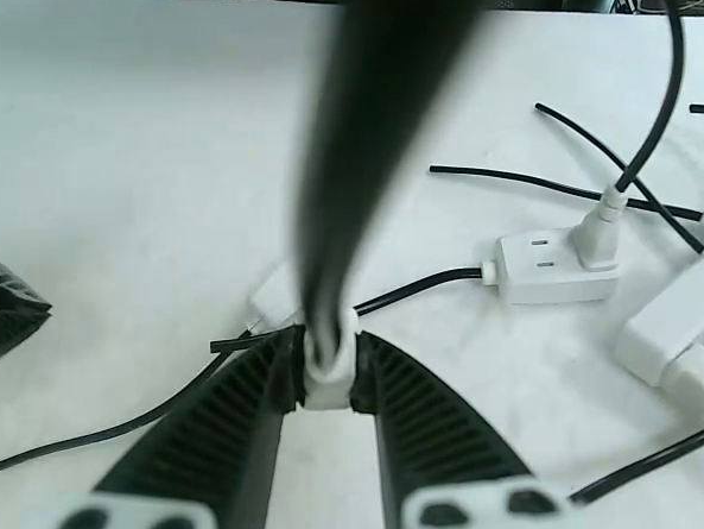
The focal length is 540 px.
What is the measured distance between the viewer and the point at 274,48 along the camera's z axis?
395 mm

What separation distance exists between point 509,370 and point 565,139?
0.460 feet

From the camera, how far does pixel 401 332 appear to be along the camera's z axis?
25.0cm

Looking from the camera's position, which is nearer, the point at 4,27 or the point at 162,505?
the point at 162,505

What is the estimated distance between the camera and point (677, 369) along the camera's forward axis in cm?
19.9

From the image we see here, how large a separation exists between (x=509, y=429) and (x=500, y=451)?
0.141 metres

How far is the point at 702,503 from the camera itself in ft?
0.641

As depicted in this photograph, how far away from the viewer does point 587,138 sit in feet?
0.952

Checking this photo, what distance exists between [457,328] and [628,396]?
0.072m

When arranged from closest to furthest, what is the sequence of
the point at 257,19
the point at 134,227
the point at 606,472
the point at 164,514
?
the point at 164,514, the point at 606,472, the point at 134,227, the point at 257,19

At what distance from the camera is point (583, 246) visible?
0.765 feet

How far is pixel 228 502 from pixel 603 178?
0.261m

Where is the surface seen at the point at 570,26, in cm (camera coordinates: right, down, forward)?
(14.0, -15.3, 35.0)

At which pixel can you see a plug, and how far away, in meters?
(329, 382), 0.126 meters

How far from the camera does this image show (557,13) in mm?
360

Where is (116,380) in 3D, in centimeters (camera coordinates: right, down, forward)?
(-11.5, 5.7, 26.3)

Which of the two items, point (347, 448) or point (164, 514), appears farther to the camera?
point (347, 448)

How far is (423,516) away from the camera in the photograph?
74 mm
